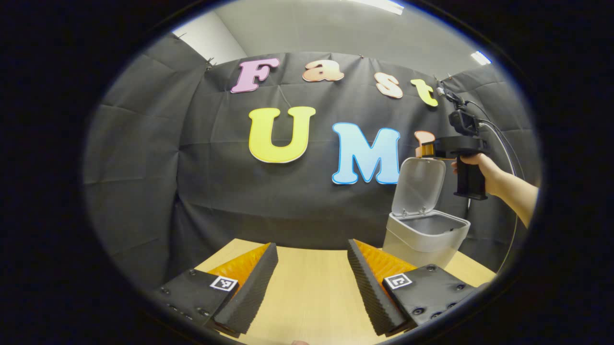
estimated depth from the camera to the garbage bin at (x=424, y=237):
0.231 meters.
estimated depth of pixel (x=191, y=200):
0.696 meters.
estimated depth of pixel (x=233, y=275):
0.075 meters.
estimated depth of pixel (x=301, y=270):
0.501 meters.
